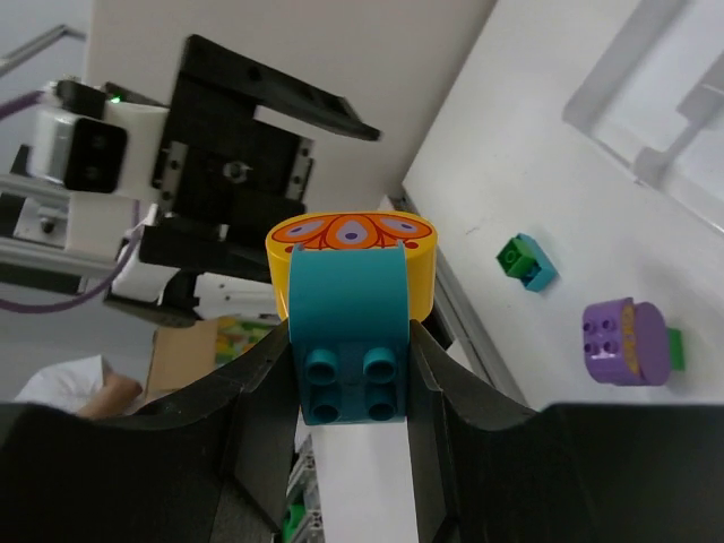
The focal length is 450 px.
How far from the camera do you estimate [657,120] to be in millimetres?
404

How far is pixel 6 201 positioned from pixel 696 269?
51.14 inches

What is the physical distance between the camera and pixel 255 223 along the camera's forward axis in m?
0.302

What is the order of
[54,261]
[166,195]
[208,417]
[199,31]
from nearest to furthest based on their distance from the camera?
[208,417] → [166,195] → [199,31] → [54,261]

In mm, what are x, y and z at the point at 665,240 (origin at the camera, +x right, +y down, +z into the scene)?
(251, -24, 375)

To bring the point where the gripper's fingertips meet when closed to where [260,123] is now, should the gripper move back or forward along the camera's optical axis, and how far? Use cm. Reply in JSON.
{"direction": "forward", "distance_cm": 14.3}

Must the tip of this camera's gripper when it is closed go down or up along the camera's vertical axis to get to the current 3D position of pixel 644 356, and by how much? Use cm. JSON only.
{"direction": "down", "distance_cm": 4.5}

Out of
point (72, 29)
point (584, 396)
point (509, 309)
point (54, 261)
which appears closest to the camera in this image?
point (584, 396)

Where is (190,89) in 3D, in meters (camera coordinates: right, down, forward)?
(-0.108, -0.106, 0.263)

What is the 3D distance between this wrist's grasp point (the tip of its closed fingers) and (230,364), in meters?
0.057

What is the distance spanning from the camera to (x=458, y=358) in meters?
0.575

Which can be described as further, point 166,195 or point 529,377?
point 529,377

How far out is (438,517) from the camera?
0.074 meters

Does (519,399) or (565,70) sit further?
(565,70)

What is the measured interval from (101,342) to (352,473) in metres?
2.438

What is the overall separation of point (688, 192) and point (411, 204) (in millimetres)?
510

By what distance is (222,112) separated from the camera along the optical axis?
274 millimetres

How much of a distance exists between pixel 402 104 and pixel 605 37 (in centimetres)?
36.7

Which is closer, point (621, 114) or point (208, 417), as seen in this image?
point (208, 417)

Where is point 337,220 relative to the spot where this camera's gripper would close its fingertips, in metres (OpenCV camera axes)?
(-0.008, -0.038, 0.024)

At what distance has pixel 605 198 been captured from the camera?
0.438 m

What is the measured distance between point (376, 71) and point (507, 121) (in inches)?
10.17

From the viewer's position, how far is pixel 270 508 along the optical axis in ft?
0.313

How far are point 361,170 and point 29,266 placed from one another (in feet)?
2.302

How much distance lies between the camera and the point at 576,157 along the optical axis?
48.3cm

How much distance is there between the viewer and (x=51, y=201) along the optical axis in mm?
1009

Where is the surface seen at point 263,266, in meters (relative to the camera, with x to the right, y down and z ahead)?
(-0.065, -0.001, 0.266)
